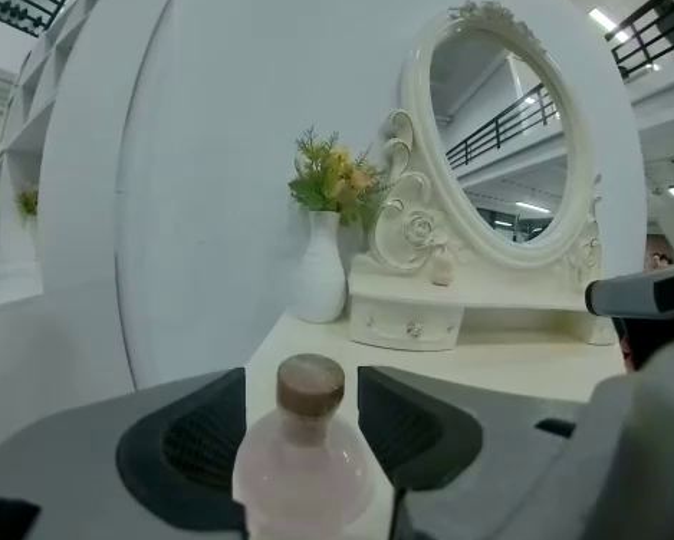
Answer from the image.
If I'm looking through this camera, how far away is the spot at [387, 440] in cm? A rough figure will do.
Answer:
Close to 7 centimetres.
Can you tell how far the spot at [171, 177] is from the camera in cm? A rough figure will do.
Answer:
The depth is 43 centimetres.
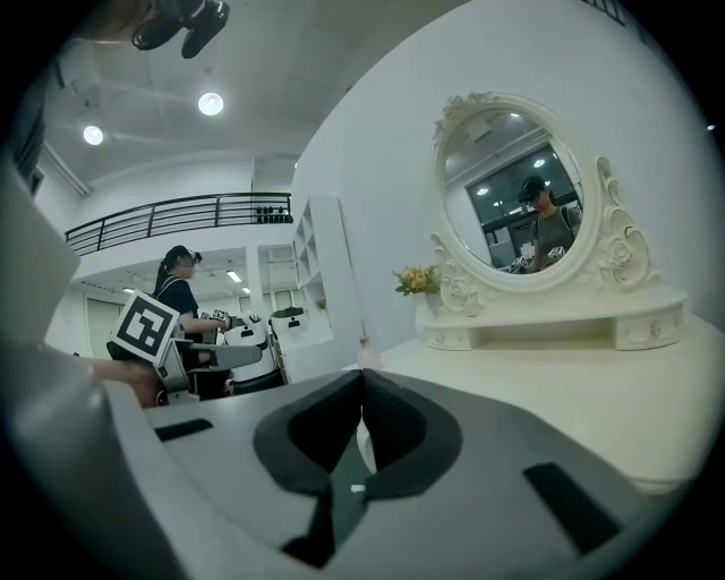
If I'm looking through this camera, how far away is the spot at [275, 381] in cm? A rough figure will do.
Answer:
Close to 196 centimetres.
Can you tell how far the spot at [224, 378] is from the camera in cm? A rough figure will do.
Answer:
The depth is 19 centimetres.
